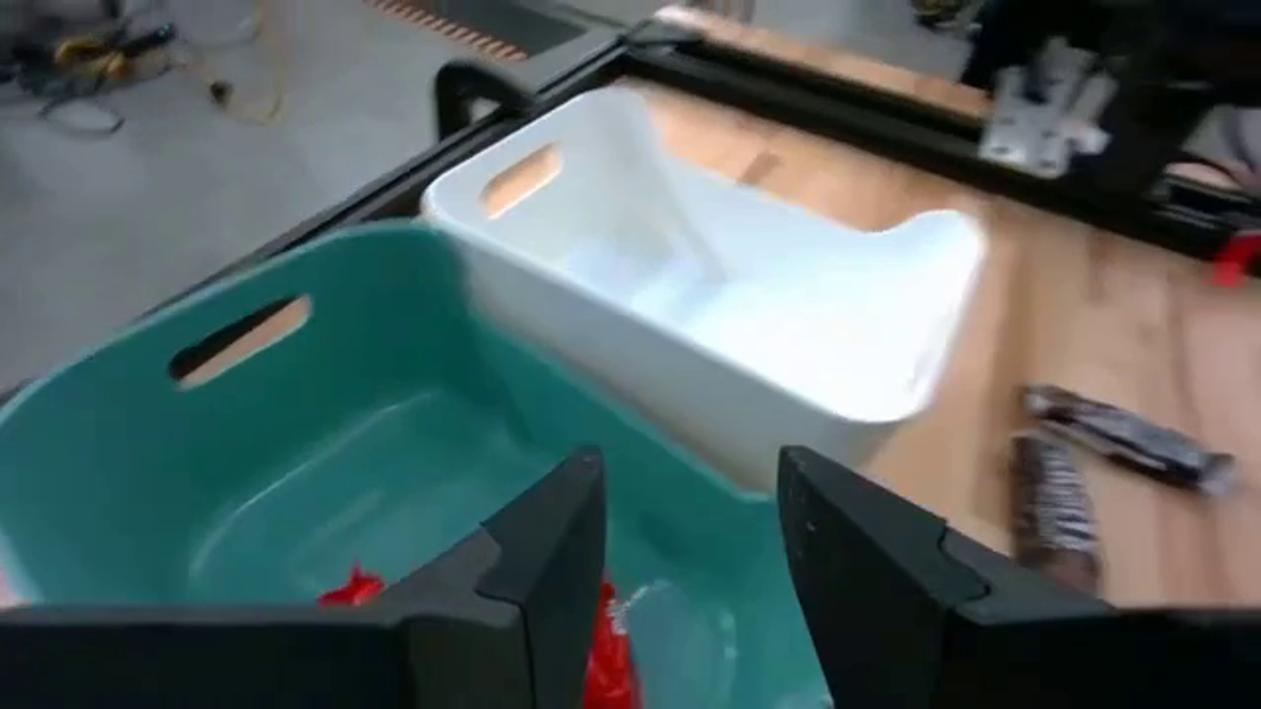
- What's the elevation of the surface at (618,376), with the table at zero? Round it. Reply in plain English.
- Its height is 6 centimetres.
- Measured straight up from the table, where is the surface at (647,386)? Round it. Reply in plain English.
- It's 6 centimetres up.
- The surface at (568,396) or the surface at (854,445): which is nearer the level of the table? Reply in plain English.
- The surface at (568,396) is lower.
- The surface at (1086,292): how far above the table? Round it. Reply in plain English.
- Its height is 0 centimetres.
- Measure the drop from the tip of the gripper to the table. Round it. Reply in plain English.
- I'd estimate 13 centimetres.
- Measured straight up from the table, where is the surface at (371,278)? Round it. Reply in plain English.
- Its height is 6 centimetres.
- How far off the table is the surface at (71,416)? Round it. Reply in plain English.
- It's 7 centimetres up.
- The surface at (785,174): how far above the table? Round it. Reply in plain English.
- It's 0 centimetres up.
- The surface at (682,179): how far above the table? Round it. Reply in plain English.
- It's 5 centimetres up.
